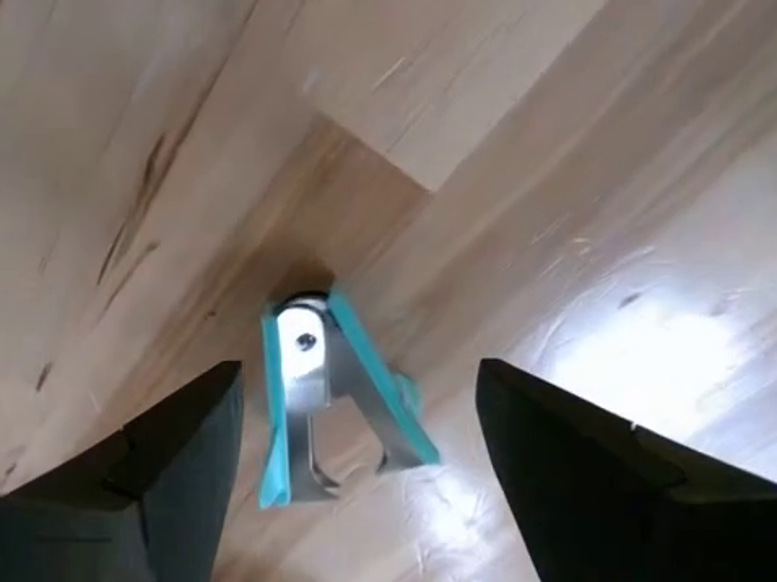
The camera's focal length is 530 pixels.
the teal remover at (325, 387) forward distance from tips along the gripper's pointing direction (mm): 12
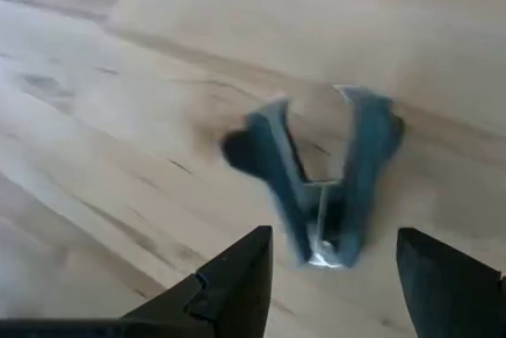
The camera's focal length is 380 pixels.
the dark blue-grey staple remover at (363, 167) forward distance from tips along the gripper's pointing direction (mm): 20
